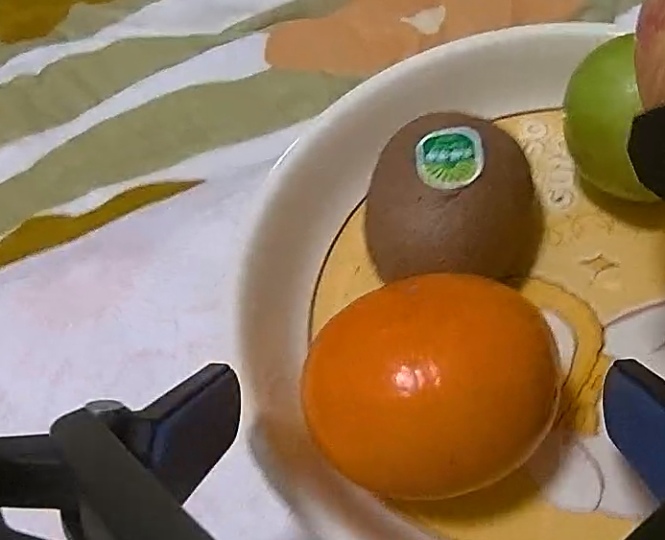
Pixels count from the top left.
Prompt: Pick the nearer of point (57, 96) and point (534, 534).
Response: Point (534, 534).

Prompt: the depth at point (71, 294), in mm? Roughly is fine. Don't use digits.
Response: Two hundred sixty-seven millimetres.

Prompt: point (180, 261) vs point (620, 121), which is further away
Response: Point (180, 261).

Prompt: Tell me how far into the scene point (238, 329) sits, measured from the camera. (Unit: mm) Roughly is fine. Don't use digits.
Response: One hundred ninety-eight millimetres.

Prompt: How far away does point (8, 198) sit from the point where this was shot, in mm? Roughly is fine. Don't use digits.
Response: Six hundred fourteen millimetres.

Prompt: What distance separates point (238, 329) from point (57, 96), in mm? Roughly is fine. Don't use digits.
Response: Five hundred fifty-eight millimetres.

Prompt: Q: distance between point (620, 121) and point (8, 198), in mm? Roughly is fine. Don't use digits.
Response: Five hundred seventy-two millimetres.

